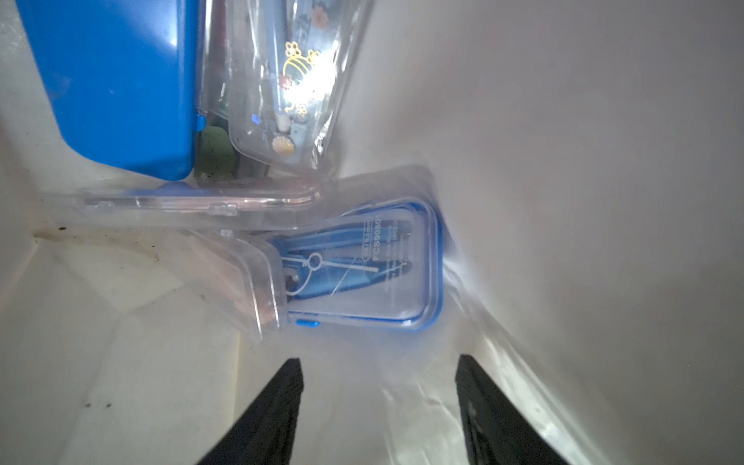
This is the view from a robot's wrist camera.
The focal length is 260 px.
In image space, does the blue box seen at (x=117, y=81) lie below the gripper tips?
no
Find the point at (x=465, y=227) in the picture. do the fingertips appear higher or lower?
lower
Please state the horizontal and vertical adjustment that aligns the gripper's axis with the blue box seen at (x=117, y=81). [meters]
left 0.117 meters; up 0.092 meters
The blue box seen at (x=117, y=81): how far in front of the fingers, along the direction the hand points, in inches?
2.8 inches
